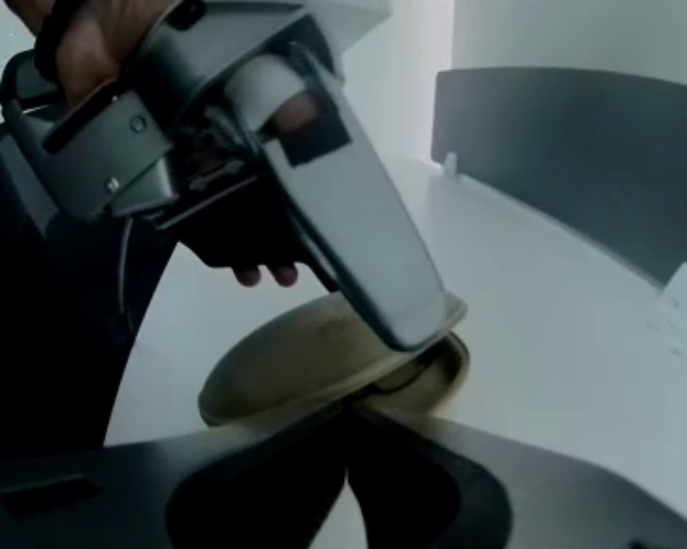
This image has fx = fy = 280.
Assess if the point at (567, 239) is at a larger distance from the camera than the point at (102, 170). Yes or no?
yes

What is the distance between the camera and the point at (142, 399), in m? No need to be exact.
0.18 metres

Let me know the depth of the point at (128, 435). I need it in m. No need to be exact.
0.15 metres

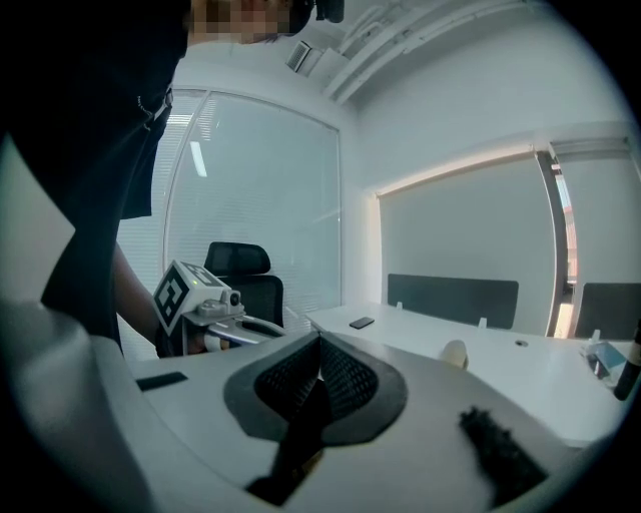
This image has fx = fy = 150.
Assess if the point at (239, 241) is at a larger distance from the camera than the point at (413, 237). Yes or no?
no

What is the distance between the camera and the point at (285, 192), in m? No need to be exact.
0.95 metres

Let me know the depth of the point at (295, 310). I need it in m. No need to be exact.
0.97 metres

